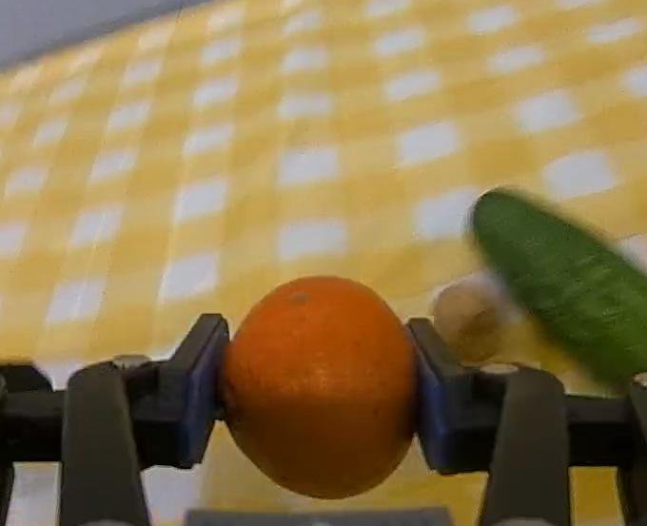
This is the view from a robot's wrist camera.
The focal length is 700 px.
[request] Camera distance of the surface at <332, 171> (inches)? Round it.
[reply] 14
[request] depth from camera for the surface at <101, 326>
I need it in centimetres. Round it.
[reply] 32
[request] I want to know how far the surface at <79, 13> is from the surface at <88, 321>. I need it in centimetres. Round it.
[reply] 154
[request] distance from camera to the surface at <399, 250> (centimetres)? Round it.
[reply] 30
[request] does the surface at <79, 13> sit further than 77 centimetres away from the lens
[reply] yes
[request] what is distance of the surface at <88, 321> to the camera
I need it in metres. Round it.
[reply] 0.32
